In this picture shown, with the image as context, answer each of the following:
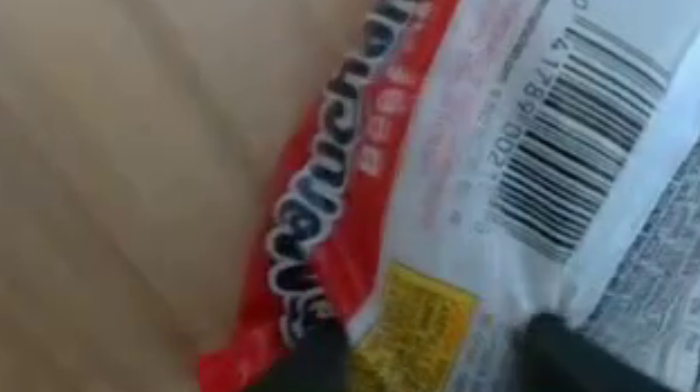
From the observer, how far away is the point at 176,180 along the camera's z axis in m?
0.10

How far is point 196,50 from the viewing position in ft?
0.33

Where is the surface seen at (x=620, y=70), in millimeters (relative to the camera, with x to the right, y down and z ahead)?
(35, -16, 93)

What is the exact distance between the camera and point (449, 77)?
3.63 inches

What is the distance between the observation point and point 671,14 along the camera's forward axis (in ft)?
0.30

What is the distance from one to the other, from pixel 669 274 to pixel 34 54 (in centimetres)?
8.9

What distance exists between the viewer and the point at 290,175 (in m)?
0.10

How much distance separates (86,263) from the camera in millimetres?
98

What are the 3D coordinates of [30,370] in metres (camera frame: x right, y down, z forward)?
(-0.042, 0.023, 0.097)

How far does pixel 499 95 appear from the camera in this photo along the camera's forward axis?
9.2 cm

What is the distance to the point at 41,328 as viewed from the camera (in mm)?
97

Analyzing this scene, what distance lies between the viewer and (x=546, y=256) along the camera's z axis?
0.311 feet

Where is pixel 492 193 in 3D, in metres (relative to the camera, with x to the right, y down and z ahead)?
(0.018, 0.000, 0.093)

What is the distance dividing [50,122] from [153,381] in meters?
0.04

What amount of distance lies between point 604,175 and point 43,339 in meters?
0.08

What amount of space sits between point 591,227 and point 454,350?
24mm

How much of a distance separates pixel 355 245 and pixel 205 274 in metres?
0.02

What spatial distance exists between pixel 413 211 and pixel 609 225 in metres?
0.03
